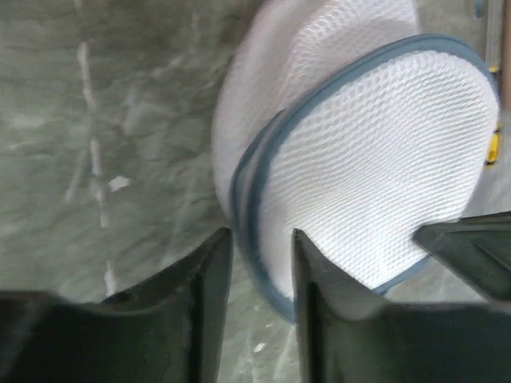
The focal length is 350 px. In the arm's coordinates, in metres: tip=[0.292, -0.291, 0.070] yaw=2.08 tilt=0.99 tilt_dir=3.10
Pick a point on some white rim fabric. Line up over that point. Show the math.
White rim fabric: pixel (357, 167)
Going straight down, the gripper lands at: (250, 230)
Offset right in the picture ≈ 0.055 m
Offset up in the picture ≈ 0.029 m
Picture right, in the arm's axes = (cos(yaw), sin(yaw)) = (cos(2.08), sin(2.08)) = (-0.487, 0.873)
Picture up, in the arm's axes = (-sin(yaw), cos(yaw)) = (-0.873, -0.487)
Move = offset right * picture right + offset up * picture up = 0.055 * (-0.487, 0.873) + 0.029 * (-0.873, -0.487) = (-0.052, 0.034) m
New position = tip + move = (0.292, -0.291) + (-0.052, 0.034) = (0.240, -0.257) m
Length of the move = sqrt((-0.052)^2 + 0.034^2) = 0.062 m
Lined up before the move (within 0.02 m)? 0.062 >= 0.02, so no
